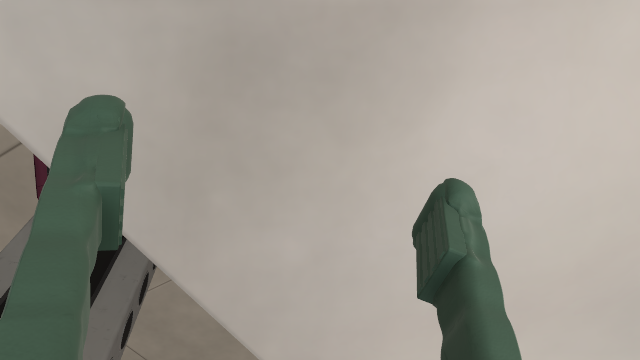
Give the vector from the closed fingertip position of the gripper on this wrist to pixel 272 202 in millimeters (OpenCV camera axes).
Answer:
(-18, 15, 98)

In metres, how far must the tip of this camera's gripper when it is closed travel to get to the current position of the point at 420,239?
0.05

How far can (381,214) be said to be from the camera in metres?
0.24

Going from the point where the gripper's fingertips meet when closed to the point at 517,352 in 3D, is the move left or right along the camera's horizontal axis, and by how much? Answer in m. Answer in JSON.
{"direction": "right", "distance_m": 0.054}

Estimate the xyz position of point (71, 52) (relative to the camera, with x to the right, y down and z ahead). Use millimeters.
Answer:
(-115, -59, 180)

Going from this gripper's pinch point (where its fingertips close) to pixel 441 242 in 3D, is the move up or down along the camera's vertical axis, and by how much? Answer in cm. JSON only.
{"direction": "down", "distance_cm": 2.0}

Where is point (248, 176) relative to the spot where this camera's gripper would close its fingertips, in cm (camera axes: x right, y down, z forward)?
(-3.0, 0.0, 8.7)

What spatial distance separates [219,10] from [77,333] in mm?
152

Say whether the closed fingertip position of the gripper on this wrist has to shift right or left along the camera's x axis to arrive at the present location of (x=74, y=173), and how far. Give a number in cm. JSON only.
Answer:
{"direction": "left", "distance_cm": 4.6}

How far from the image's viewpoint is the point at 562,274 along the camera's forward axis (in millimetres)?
287

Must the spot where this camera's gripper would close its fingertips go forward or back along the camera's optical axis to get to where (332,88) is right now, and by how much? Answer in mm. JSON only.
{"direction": "forward", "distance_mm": 63}

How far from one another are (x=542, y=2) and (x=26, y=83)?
0.25 meters

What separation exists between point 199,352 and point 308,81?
5.251 ft

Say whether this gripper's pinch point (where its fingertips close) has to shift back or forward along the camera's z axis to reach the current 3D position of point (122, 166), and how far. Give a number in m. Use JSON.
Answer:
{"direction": "back", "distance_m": 0.040}

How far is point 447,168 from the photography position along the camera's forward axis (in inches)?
9.02

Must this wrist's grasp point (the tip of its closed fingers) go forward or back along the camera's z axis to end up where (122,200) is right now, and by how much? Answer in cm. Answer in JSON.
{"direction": "back", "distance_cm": 4.1}

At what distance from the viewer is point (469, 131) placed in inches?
8.54

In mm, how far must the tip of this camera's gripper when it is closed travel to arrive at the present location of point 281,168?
86

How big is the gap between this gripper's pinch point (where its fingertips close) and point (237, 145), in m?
0.09

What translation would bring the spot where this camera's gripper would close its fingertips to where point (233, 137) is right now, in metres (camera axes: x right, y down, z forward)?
(-0.036, -0.021, 0.073)
